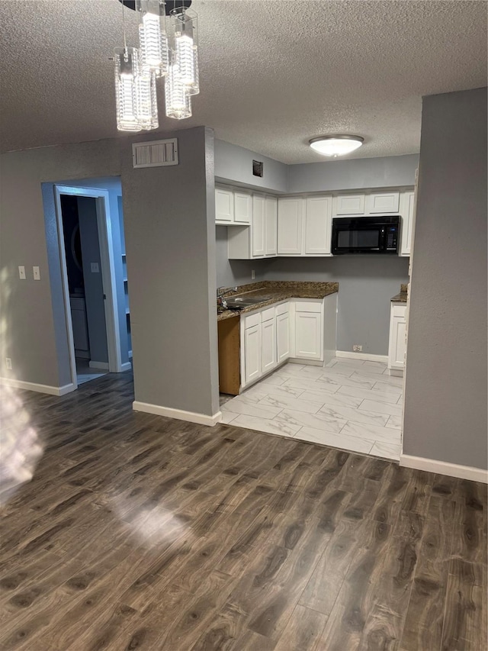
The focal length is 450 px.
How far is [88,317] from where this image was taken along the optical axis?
5492 mm

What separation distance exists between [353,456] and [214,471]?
1.01 meters

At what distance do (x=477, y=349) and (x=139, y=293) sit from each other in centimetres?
264

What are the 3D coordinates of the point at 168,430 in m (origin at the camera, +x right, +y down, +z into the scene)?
(-0.62, 0.86, 3.71)

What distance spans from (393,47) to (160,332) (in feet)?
8.70

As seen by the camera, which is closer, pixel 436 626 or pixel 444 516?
pixel 436 626

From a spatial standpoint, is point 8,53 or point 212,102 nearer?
point 8,53

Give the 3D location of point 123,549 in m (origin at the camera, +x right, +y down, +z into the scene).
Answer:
(-0.62, 1.15, 2.32)

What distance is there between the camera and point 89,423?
393cm

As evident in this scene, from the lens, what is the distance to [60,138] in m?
3.77

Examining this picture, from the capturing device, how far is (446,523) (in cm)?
249

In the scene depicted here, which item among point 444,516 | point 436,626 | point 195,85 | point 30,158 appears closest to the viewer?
point 195,85

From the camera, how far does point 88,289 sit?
5438 millimetres

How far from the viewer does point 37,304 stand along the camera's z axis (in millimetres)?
4574

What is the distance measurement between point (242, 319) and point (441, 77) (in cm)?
258

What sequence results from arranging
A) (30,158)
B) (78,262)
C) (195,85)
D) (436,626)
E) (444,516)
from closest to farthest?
1. (195,85)
2. (436,626)
3. (444,516)
4. (30,158)
5. (78,262)

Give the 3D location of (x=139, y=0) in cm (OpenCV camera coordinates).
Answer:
(-34, -104, 145)

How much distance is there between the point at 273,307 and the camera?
5.02 meters

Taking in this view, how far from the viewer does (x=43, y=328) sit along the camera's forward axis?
4.59 m

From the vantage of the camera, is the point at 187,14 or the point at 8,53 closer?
the point at 187,14

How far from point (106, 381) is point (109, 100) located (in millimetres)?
3167

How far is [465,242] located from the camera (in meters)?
2.72

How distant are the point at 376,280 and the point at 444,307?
2.82 m
